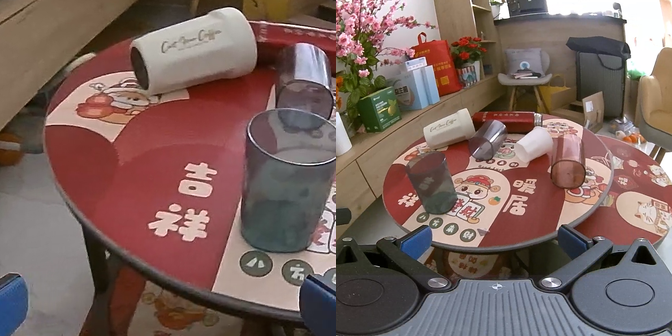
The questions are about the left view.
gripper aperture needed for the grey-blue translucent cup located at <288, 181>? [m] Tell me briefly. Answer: roughly 0.061m
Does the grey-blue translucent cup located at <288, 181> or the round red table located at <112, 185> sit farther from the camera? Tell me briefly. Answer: The more distant is the round red table.
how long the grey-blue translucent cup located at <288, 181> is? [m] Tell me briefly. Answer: About 0.105m.
